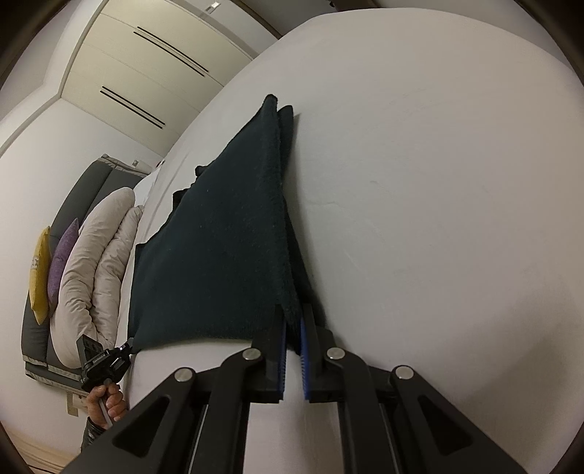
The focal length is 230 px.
### From where this photo was taken, how far away is the point at (129, 404) (centimetres)? No need to be exact.
26 centimetres

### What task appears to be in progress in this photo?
A dark piece of fabric appears to be being folded or arranged on a white surface.

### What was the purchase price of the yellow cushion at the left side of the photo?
The price of the yellow cushion cannot be determined from the photo.

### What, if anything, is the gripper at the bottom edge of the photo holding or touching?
The gripper appears to be holding or touching the edge of a dark piece of fabric.

### How far does the spot at (438, 219) lie from the point of view of this shot (centimetres)? No need to be exact.
8 centimetres

